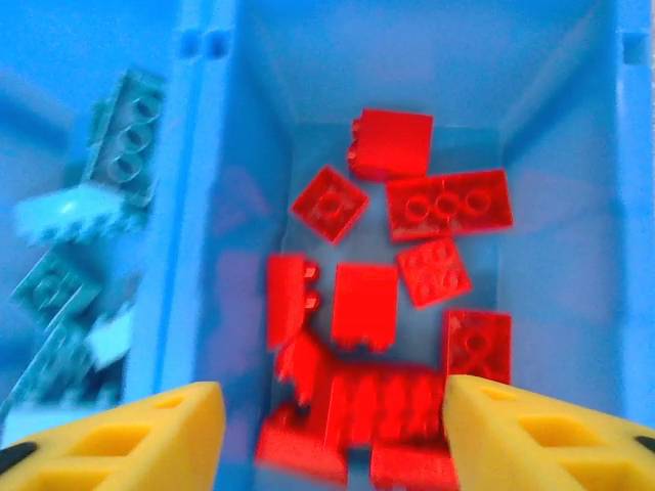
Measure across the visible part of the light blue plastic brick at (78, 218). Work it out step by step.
Physical size ≈ 3.2 cm
Endpoints: (73, 187), (82, 239)
Size in pixels = √((82 − 73)² + (239 − 187)²) = 53 px
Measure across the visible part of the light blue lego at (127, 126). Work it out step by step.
Physical size ≈ 6.4 cm
Endpoints: (117, 191), (136, 71)
Size in pixels = √((136 − 117)² + (191 − 71)²) = 121 px
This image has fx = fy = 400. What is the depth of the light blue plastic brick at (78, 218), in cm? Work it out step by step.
Depth = focal length × physical size / size in pixels = 400 × 3.2 / 53 = 24.2 cm
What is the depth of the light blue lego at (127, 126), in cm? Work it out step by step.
Depth = focal length × physical size / size in pixels = 400 × 6.4 / 121 = 21.2 cm
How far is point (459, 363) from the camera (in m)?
0.203
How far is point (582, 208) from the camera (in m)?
0.145
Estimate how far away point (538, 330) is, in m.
0.173
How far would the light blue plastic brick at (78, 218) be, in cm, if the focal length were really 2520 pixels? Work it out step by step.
Depth = focal length × physical size / size in pixels = 2520 × 3.2 / 53 = 152.2 cm
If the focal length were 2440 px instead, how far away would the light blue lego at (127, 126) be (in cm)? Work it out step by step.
Depth = focal length × physical size / size in pixels = 2440 × 6.4 / 121 = 129.1 cm
